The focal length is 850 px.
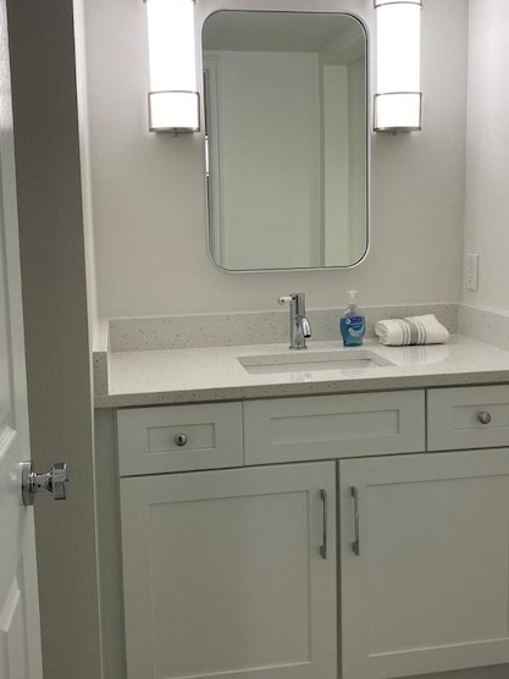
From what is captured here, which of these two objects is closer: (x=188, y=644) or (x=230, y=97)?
(x=188, y=644)

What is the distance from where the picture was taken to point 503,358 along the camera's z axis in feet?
7.38

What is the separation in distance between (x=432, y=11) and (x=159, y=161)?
94cm

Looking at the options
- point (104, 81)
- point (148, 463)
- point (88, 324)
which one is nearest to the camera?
point (88, 324)

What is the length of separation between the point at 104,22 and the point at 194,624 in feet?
5.34

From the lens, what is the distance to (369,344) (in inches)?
99.2

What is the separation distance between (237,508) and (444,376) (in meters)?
0.60

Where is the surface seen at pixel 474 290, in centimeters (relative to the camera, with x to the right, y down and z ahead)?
(67, -15, 258)

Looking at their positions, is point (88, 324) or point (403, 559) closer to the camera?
point (88, 324)

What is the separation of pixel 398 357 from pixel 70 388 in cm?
101

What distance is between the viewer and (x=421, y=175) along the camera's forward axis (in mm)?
2604

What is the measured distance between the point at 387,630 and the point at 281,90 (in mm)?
1511

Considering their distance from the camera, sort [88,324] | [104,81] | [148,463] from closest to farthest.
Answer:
[88,324], [148,463], [104,81]

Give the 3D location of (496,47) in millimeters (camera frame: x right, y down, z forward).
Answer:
(682, -825, 2370)

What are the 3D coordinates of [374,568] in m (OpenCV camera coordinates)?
(0.30, 0.57, 2.12)

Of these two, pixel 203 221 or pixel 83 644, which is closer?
pixel 83 644

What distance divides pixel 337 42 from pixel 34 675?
192 cm

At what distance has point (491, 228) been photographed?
2461 mm

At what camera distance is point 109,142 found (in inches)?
95.4

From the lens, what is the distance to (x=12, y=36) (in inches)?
61.0

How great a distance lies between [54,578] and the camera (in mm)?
1726

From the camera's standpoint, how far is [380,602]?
2.13 m

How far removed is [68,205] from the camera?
160 cm
